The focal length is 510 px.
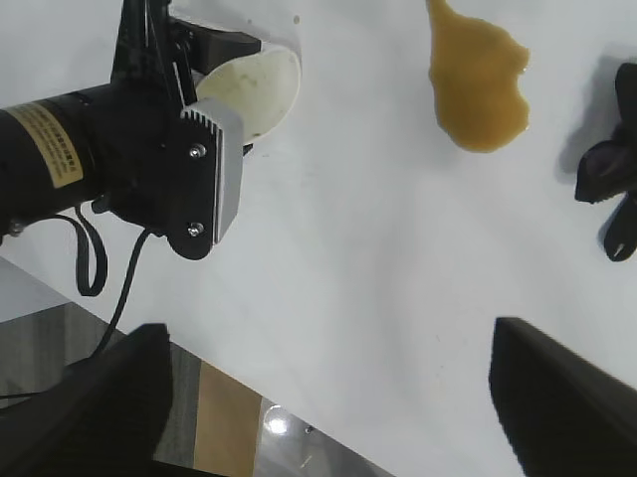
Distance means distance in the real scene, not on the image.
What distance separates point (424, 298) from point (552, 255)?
0.09 meters

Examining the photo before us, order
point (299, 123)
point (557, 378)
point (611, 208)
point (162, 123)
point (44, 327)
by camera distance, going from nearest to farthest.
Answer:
point (557, 378)
point (162, 123)
point (611, 208)
point (299, 123)
point (44, 327)

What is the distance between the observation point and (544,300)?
318 millimetres

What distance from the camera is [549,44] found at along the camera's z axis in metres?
0.30

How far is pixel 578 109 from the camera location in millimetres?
296

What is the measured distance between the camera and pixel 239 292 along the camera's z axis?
1.440ft

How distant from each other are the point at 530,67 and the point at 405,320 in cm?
18.4

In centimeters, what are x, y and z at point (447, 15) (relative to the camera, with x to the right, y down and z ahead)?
(7.9, -13.3, 32.3)

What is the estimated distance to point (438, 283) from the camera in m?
0.35

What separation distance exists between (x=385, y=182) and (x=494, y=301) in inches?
4.26

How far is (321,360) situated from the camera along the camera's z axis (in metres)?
0.40

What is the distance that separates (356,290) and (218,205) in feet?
0.59

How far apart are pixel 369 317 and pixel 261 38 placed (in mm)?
231

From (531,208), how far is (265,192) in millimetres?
202

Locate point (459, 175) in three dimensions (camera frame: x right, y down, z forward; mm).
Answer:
(90, -34, 335)

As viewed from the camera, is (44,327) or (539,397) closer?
(539,397)

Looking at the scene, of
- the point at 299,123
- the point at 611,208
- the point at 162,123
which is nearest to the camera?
the point at 162,123

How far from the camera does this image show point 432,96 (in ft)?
1.11

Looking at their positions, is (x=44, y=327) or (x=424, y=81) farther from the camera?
(x=44, y=327)

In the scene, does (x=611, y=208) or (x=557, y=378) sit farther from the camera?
(x=611, y=208)

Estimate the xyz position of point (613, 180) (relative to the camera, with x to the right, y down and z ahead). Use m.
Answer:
(0.142, -0.023, 0.251)

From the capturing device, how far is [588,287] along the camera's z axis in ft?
1.00

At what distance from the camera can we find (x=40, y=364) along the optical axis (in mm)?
1932
